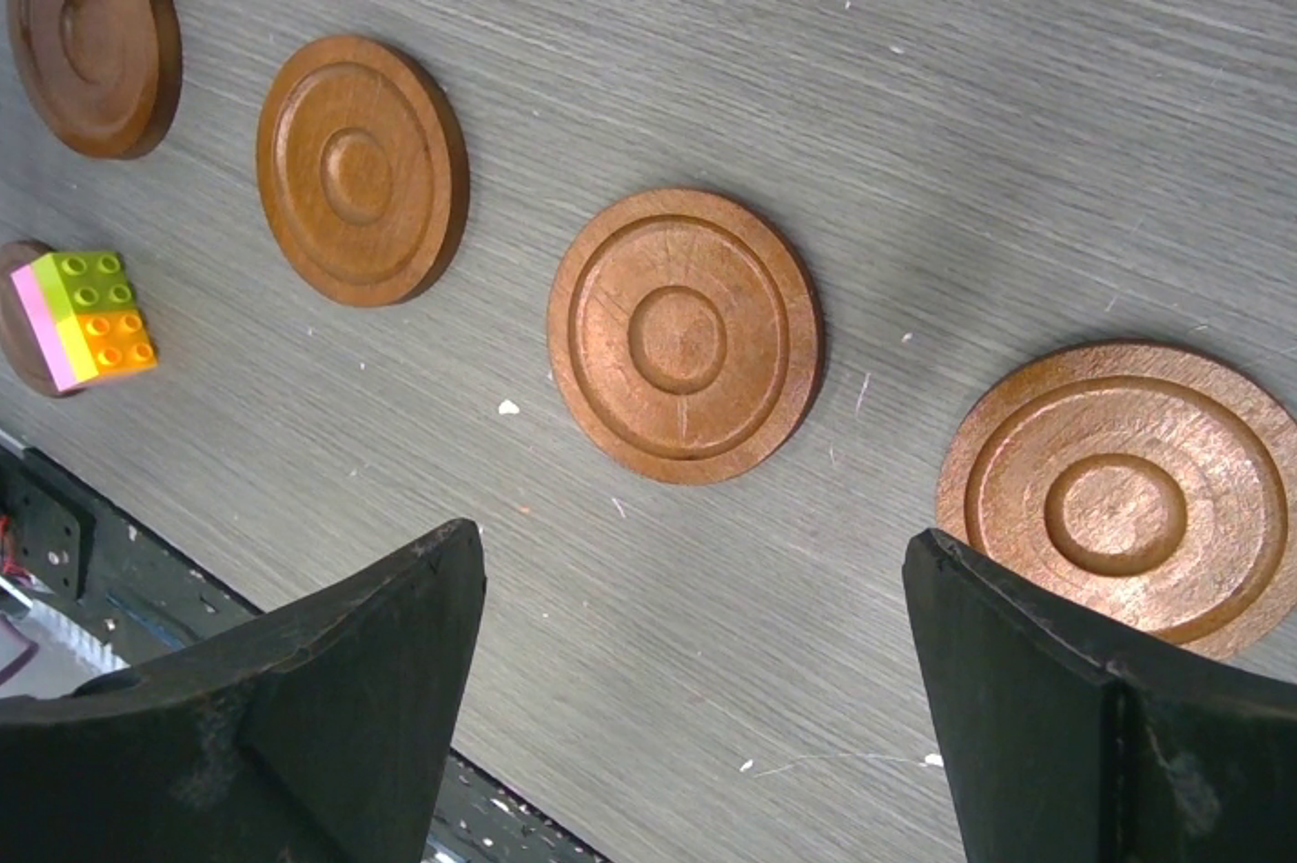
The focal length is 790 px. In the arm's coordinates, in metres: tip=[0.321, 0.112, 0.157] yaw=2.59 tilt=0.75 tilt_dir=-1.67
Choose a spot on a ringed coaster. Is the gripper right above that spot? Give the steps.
Ringed coaster: at (1133, 481)
Spot straight below the gripper: (851, 416)
Offset right in the image ≈ 0.092 m
Offset up in the image ≈ -0.012 m
Image right, in the arm's axes = (cos(yaw), sin(yaw)) = (cos(2.59), sin(2.59)) = (-0.852, 0.524)
Image up, in the arm's axes = (-sin(yaw), cos(yaw)) = (-0.524, -0.852)
Move = offset right × image right + offset up × image up = 0.092 × (-0.852, 0.524) + (-0.012) × (-0.524, -0.852) = (-0.072, 0.058) m
New position = tip + move = (0.321, 0.112) + (-0.072, 0.058) = (0.249, 0.170) m
Length of the move = √((-0.072)² + 0.058²) = 0.092 m
Lined up (within 0.02 m)? 0.092 ≥ 0.02, so no
